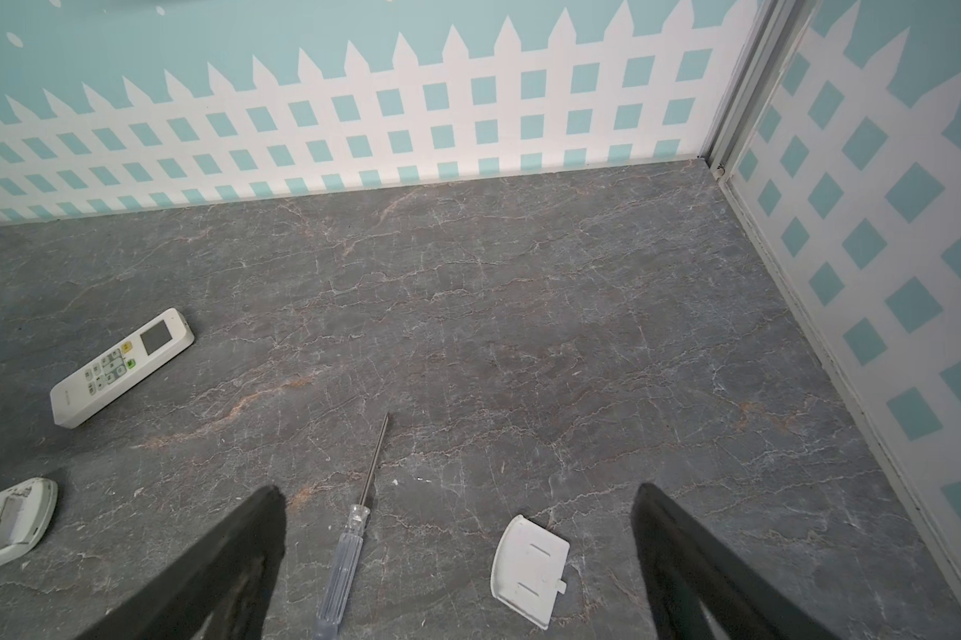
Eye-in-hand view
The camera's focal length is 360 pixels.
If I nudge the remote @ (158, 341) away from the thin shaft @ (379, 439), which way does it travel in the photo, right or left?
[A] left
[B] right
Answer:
A
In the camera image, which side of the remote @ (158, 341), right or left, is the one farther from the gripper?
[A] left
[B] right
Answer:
A
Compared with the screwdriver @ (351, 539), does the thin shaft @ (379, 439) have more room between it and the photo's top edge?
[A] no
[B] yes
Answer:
A
